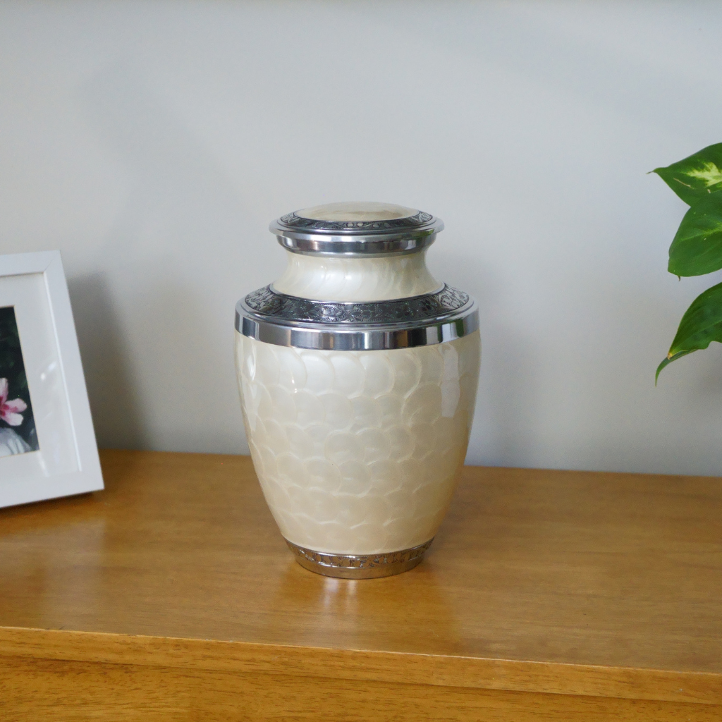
Q: Estimate, in the real 3D scene, the distance from the white ceramic urn at (357, 388) to the silver decorative band at (357, 321). Report lengths in centimetres.
A: 4.6
Q: Could you check which is nearer to the camera, the urn lid at (357, 229) or the spot at (232, 443)?
A: urn lid at (357, 229)
Q: Need depth of the silver decorative band at (357, 321) from the camera. Report lengths in centimetres.
A: 74.6
Q: From the camera's point of view, is the spot at (579, 359) or the white ceramic urn at (357, 388) farther away?
A: spot at (579, 359)
Q: The spot at (346, 151) — depth? Report lengths in centimetres.
A: 97.5
Q: I'd like the distance from the camera to the spot at (11, 327). Report lengths in centimetres.
A: 93.0
